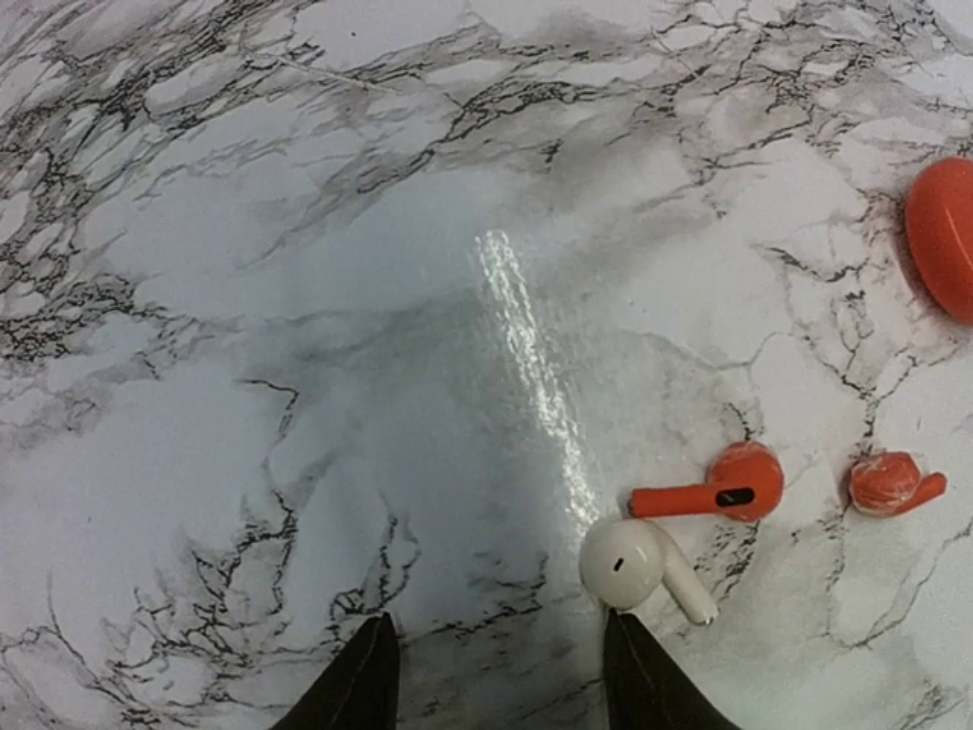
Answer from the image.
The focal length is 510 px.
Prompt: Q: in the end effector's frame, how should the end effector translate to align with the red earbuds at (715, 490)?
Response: 4 centimetres to the right, then 3 centimetres up

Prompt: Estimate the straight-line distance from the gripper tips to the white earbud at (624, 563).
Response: about 3 centimetres

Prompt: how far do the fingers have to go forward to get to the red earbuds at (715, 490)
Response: about 1 centimetre

